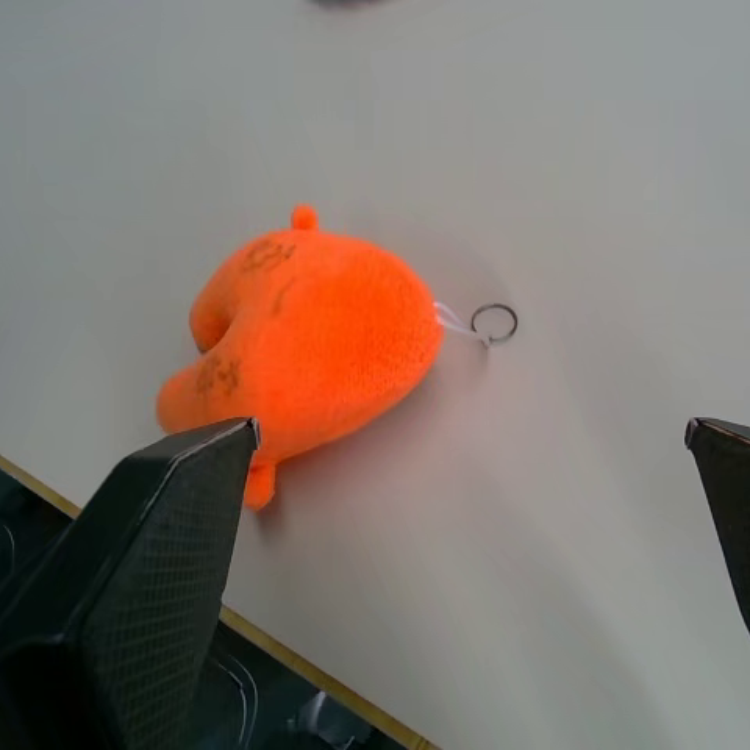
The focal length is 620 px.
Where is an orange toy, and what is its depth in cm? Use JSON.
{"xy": [303, 342], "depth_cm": 17.2}
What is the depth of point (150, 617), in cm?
6.4
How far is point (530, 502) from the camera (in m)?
0.192
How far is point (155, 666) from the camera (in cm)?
6.5
